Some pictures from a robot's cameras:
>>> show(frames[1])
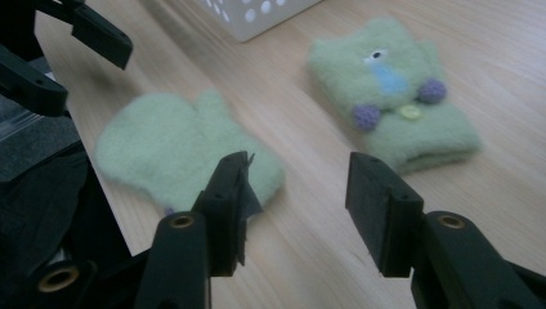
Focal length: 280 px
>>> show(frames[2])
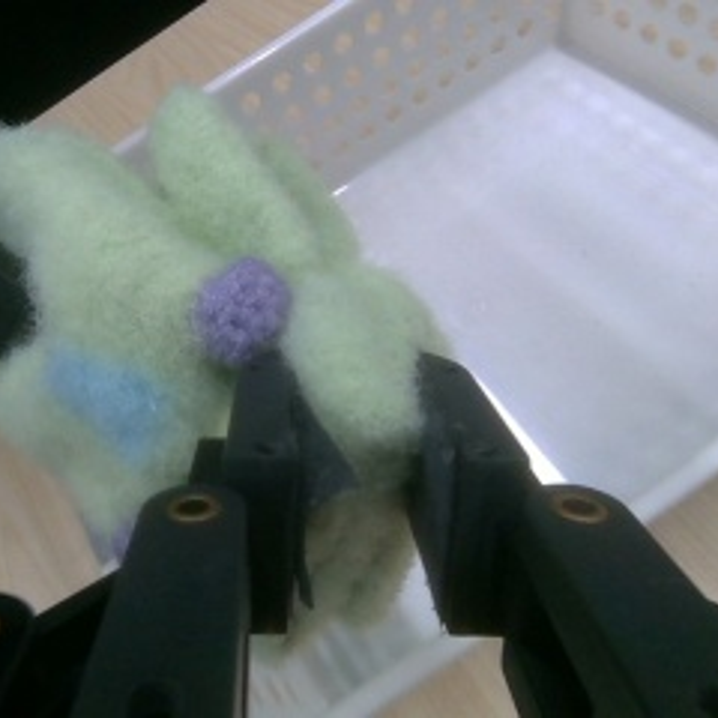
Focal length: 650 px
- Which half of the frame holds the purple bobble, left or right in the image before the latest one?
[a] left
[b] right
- [b]
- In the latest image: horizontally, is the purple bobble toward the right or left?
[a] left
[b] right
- [a]
